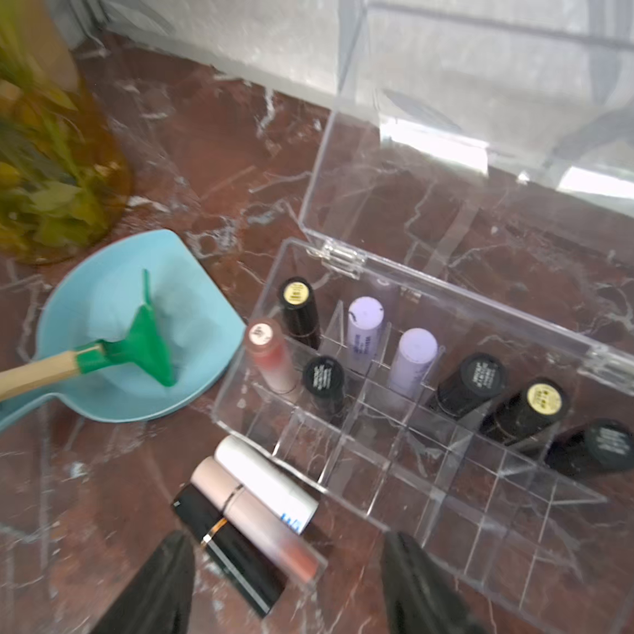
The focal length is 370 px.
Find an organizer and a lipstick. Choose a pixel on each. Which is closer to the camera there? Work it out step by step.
Organizer: at (549, 247), depth ≈ 27.2 cm
Lipstick: at (248, 514), depth ≈ 21.7 cm
Compare the depths: 21.7 < 27.2
Closer: lipstick
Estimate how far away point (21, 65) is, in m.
0.259
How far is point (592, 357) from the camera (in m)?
0.148
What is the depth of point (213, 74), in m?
0.406
